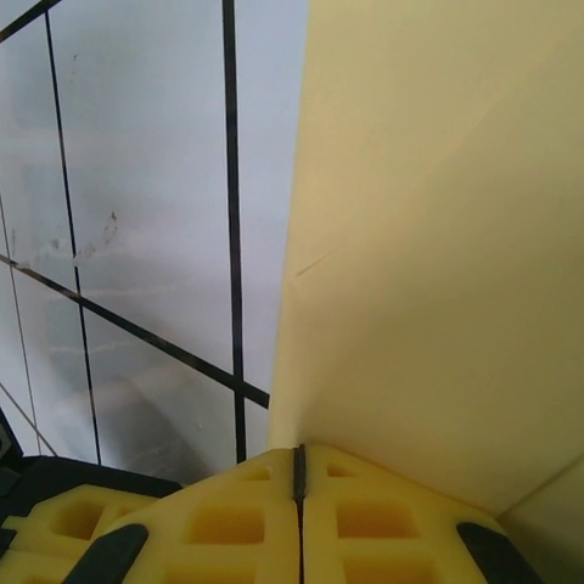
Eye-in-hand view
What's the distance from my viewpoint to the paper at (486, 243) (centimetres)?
It's 6.2cm away.
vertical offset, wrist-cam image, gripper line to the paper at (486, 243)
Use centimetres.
Nudge it 5.1cm up.
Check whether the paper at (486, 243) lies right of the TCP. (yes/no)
yes
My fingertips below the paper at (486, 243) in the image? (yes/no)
Yes.
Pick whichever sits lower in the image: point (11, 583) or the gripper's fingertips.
Point (11, 583) is lower in the image.
